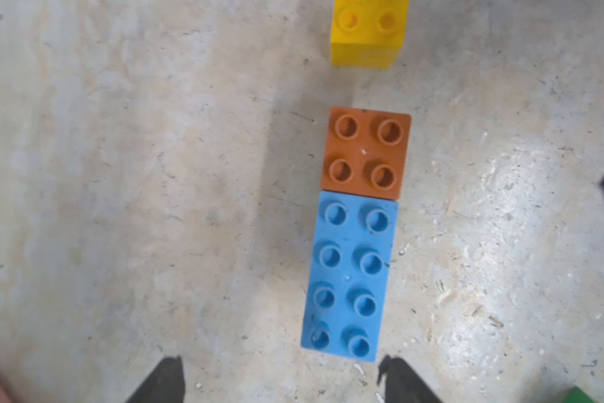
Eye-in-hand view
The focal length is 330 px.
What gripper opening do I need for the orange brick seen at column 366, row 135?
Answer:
3.0 cm
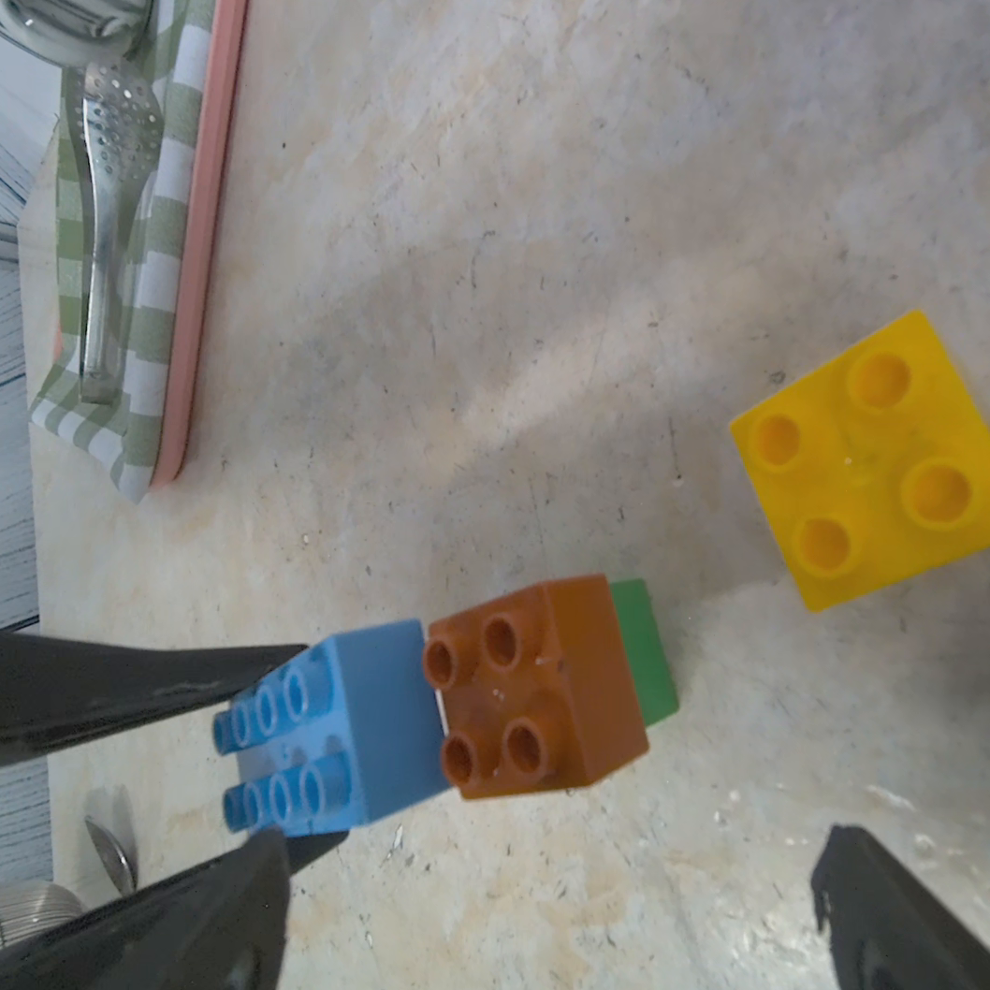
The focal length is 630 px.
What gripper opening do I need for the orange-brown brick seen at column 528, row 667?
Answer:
3.4 cm
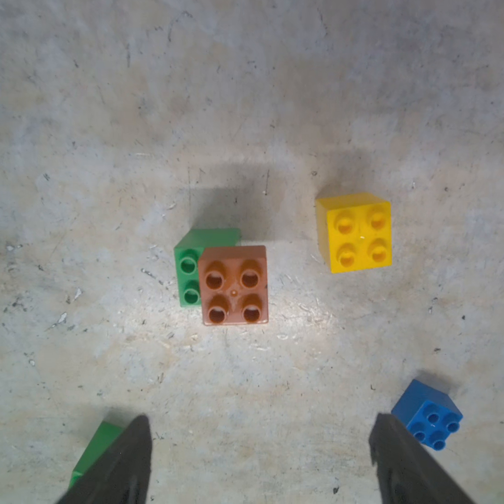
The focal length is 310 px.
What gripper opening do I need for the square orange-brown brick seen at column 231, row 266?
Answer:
3.1 cm
